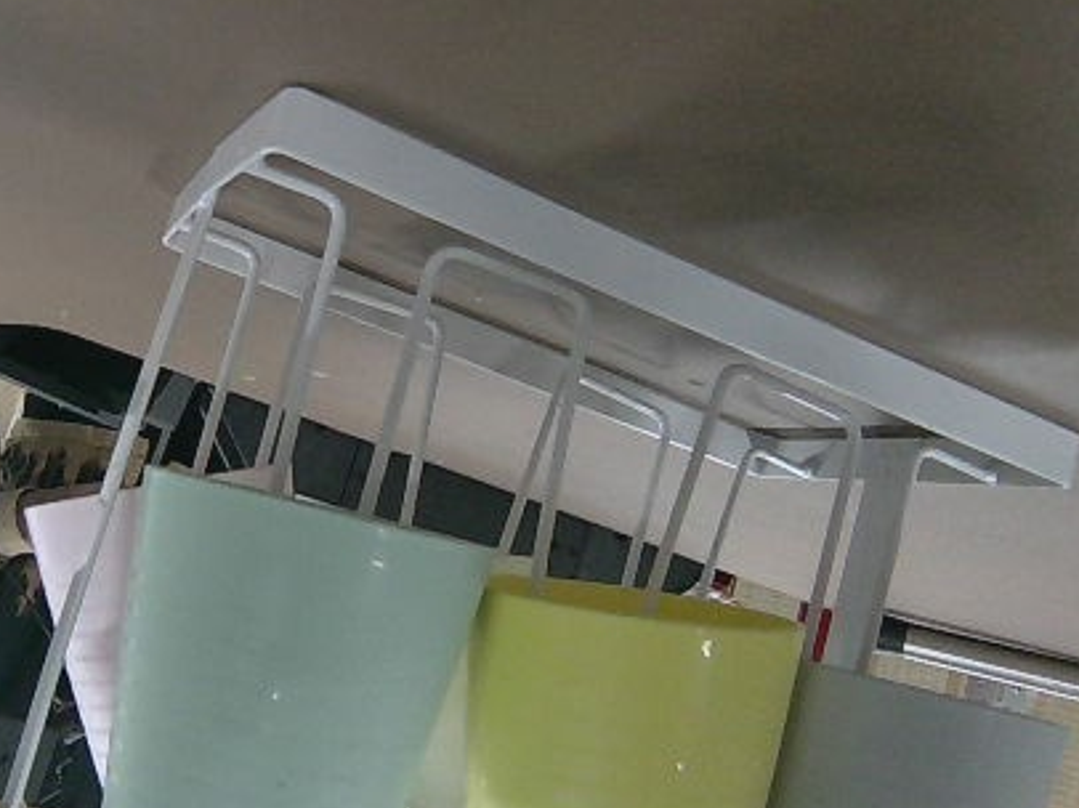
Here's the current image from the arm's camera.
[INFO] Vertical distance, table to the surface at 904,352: 0 centimetres
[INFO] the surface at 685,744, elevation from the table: 10 centimetres
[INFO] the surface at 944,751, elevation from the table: 9 centimetres
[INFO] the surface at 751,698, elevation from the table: 9 centimetres
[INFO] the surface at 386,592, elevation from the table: 9 centimetres
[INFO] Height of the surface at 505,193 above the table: 0 centimetres
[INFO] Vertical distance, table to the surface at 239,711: 12 centimetres
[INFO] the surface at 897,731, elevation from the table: 9 centimetres
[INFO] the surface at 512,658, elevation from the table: 10 centimetres
